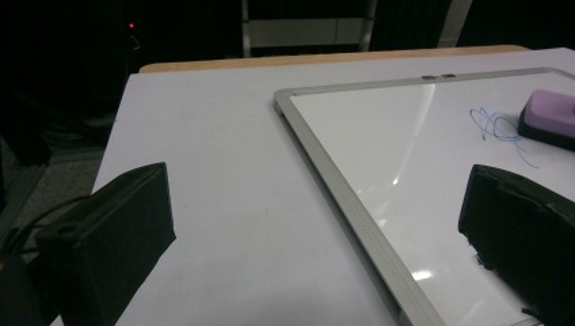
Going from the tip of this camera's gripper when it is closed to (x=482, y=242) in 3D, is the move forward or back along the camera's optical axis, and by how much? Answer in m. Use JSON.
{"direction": "back", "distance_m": 0.032}

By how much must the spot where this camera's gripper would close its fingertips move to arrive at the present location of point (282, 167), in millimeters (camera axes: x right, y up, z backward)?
(-14, 4, -140)

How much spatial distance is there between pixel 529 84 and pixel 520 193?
0.438 meters

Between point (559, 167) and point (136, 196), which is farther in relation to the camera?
point (559, 167)

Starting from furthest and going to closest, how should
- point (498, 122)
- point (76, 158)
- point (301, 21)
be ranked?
1. point (301, 21)
2. point (76, 158)
3. point (498, 122)

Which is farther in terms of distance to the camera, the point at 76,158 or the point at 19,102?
the point at 76,158

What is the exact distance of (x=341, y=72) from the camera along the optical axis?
16.85 inches

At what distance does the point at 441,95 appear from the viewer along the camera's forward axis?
1.164ft

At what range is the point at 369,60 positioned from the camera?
0.478 metres

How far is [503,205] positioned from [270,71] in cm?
38.8

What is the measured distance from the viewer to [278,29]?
1709 millimetres

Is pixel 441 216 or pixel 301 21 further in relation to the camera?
pixel 301 21

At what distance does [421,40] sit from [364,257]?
2105 millimetres

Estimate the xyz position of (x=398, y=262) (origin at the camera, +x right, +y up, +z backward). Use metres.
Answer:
(0.064, -0.058, -0.170)

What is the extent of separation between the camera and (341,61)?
489 millimetres

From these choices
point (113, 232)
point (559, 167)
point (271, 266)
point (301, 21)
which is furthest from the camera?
point (301, 21)

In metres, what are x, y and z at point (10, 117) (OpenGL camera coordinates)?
(-1.034, 0.171, -1.089)

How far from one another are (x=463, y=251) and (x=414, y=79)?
0.270 m

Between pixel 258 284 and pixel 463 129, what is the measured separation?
253mm

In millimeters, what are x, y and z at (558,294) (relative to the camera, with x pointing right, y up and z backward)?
(57, -27, -62)

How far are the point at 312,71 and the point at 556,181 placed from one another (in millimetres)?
305

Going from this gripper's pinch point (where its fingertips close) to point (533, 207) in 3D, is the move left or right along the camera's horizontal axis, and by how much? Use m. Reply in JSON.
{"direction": "right", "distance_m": 0.046}

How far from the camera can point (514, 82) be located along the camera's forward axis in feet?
1.313

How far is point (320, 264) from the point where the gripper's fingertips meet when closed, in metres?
0.088

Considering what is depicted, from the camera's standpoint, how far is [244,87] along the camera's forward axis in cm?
37.7

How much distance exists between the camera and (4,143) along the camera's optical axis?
1.288 metres

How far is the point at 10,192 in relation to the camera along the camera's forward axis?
3.631 feet
